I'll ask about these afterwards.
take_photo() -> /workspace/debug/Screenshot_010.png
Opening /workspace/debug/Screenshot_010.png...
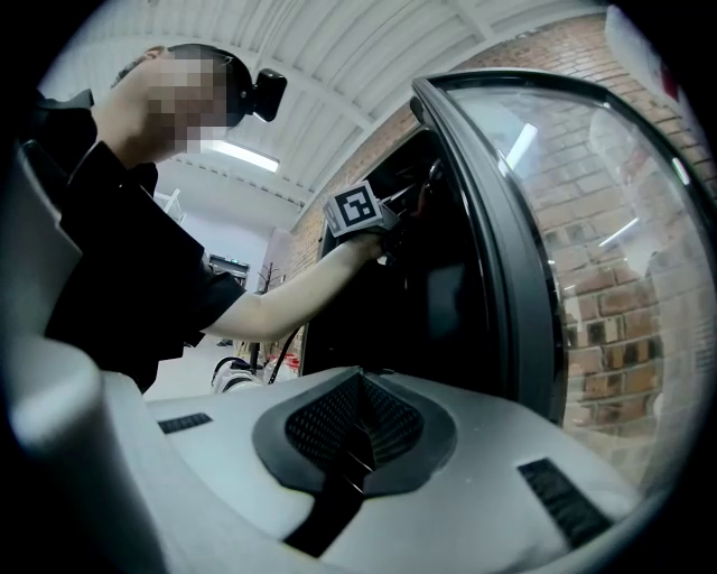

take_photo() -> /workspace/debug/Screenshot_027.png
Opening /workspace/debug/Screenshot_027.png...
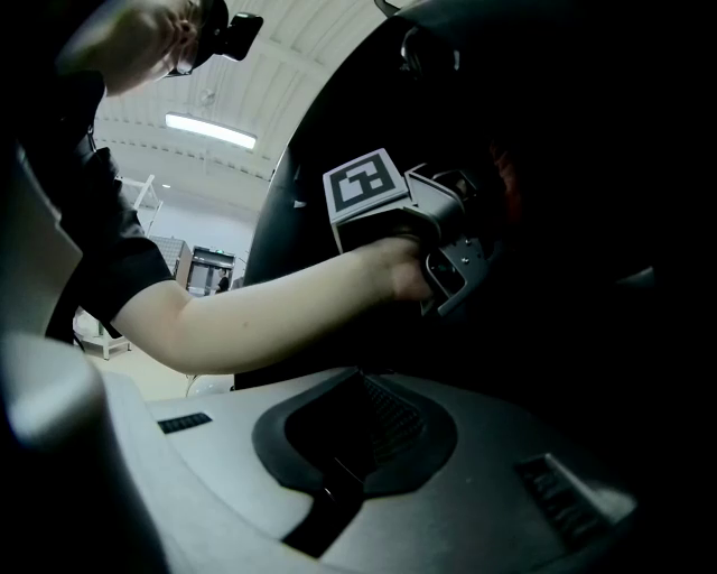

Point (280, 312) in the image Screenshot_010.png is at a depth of 0.27m.
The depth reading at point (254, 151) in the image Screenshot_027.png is 1.79m.
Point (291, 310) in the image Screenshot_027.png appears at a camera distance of 0.12m.
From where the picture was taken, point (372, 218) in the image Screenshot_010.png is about 0.25m away.
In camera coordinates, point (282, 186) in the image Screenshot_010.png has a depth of 2.37m.
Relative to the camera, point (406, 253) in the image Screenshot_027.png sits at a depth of 0.13m.
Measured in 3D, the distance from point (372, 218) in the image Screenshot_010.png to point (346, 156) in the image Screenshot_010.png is 1.91m.
